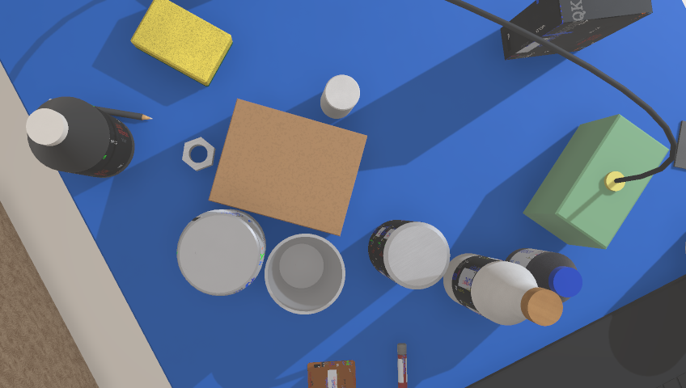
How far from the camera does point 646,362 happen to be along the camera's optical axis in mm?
814

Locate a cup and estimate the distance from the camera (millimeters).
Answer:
(304, 274), 787 millimeters

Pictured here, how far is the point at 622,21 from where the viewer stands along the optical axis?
685 millimetres

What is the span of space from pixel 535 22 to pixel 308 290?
14.56 inches

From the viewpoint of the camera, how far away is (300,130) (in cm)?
70.4

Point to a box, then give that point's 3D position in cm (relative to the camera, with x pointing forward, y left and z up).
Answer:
(569, 24), at (66.4, -21.5, 16.0)

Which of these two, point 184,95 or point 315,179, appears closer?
point 315,179

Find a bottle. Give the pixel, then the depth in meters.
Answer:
[79, 138], 0.613 meters

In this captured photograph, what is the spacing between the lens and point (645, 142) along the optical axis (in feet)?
2.392

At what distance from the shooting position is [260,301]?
30.92 inches

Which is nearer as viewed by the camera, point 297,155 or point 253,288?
point 297,155

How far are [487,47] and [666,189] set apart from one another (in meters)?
0.273

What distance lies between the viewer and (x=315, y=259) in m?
0.788

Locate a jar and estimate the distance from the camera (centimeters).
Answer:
[221,251], 63.2 centimeters

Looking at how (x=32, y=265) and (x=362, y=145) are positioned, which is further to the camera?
(x=32, y=265)

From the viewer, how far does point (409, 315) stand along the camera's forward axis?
2.628ft

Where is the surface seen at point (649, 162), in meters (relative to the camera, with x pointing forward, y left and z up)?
(0.729, -0.318, 0.032)

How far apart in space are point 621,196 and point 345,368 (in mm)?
352

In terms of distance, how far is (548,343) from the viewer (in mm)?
816

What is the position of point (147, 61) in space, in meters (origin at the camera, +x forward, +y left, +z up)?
(0.779, 0.217, 0.148)

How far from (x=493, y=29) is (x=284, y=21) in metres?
0.243
